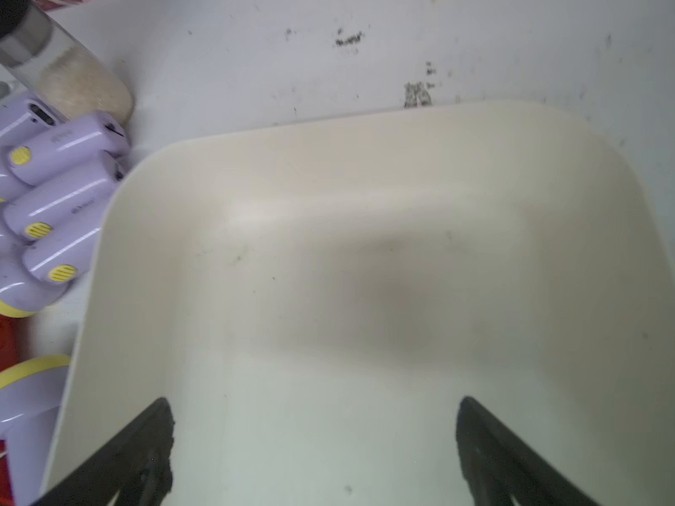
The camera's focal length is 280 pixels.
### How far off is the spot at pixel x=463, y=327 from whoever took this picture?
about 7.4 in

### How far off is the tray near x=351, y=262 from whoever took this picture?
about 8.0 in

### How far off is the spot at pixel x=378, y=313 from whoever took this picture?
about 7.6 in

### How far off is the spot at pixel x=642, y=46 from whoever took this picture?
about 9.1 in

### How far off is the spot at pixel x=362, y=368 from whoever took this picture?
about 7.2 in

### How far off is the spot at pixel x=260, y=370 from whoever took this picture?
about 7.4 in

